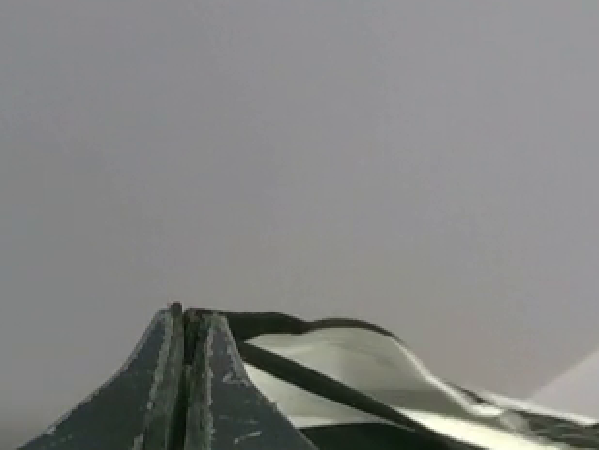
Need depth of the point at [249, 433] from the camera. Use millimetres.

The point at [249, 433] sits about 86 mm away.

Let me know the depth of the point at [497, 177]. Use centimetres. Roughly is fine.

Depth: 57 cm.

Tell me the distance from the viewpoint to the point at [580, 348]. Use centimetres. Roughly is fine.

Looks like 88 cm.

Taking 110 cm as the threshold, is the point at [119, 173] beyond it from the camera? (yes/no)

No

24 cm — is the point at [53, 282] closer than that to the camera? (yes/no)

No

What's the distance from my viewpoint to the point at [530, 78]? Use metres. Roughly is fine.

Estimated at 0.51 m.

